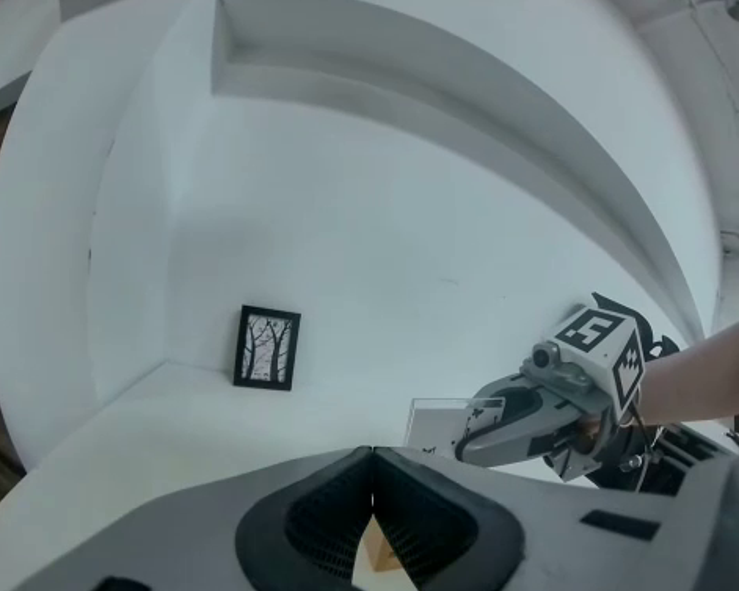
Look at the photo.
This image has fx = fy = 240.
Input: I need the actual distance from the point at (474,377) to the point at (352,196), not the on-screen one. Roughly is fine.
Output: 52 centimetres
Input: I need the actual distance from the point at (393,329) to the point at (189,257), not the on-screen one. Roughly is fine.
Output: 44 centimetres
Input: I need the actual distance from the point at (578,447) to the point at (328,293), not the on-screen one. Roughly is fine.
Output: 44 centimetres
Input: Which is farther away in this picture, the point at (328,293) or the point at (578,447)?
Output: the point at (328,293)
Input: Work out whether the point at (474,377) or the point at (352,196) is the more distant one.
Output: the point at (474,377)
